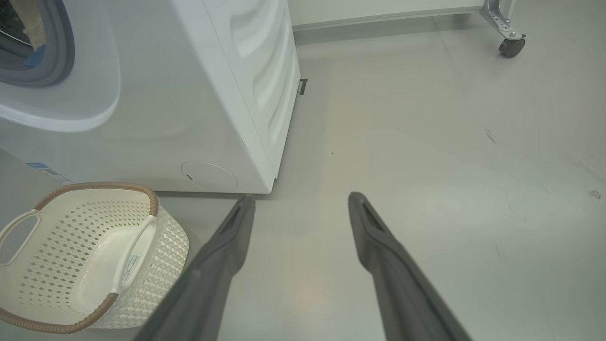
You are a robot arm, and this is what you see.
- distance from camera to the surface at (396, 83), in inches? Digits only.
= 25.9
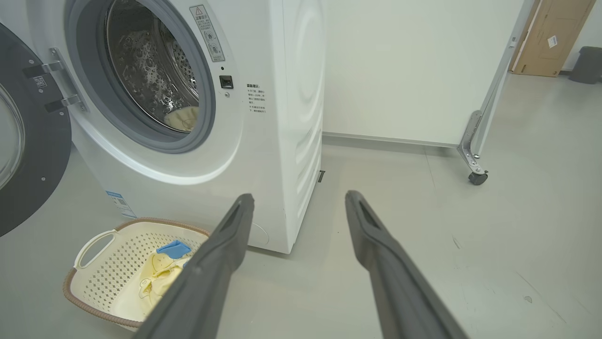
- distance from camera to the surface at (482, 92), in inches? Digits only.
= 34.4
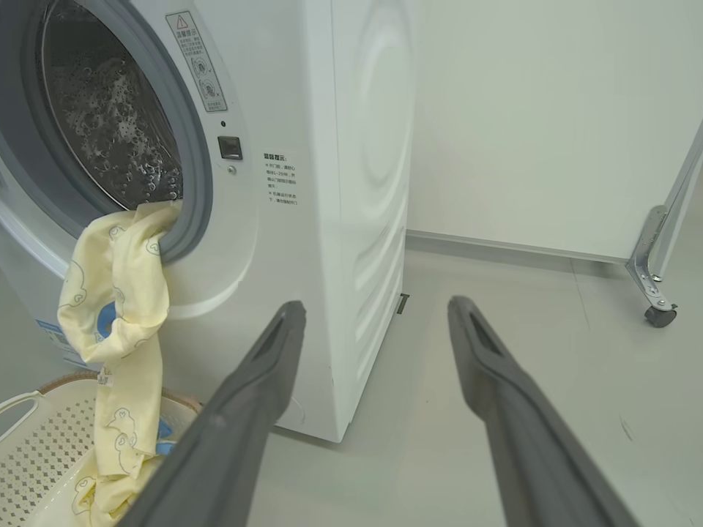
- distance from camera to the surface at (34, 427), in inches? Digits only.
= 20.8
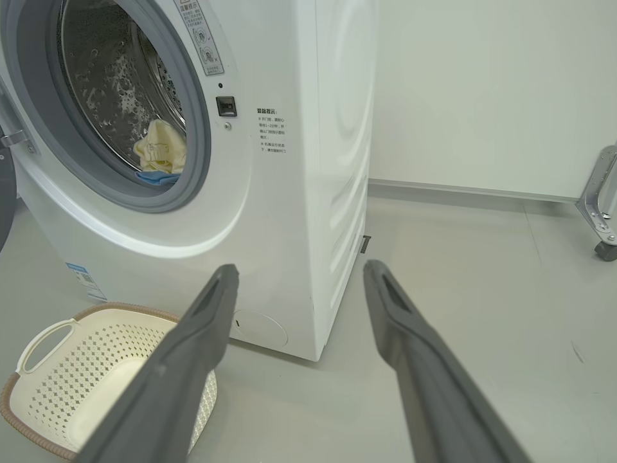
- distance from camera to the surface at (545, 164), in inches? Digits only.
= 34.0
